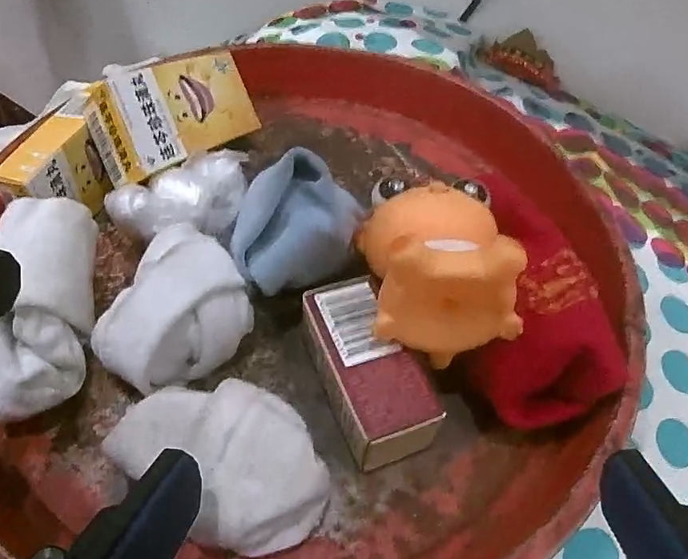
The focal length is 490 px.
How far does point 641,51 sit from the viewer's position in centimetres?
30.6

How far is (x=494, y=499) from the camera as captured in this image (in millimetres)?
158

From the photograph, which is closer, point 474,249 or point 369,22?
point 474,249

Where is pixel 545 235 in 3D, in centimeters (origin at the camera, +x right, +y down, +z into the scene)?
(7.3, -1.7, 16.9)

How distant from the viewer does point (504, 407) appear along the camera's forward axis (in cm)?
15.9

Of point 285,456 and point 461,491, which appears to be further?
point 461,491

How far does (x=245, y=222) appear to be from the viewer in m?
0.174

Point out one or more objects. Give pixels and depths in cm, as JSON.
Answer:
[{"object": "red sock", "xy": [556, 340], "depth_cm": 14.9}, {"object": "round red tray", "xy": [604, 220], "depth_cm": 20.4}, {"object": "blue sock", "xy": [291, 220], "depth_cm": 17.1}, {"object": "orange frog toy", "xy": [444, 276], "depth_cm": 14.5}, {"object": "maroon box", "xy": [380, 388], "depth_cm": 15.5}]

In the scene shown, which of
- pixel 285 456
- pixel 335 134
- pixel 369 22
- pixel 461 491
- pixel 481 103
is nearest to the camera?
pixel 285 456

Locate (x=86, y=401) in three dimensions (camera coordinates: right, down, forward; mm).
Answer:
(-105, 47, 176)

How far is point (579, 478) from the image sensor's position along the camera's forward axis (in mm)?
129

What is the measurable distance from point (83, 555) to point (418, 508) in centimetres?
12.0

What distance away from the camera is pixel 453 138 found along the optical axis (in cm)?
29.1

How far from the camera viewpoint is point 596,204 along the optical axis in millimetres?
211

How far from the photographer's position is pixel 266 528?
0.424 ft

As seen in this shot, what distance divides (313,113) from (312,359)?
0.181 metres

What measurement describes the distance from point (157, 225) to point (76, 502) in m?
0.116

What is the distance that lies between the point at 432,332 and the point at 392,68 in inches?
7.96
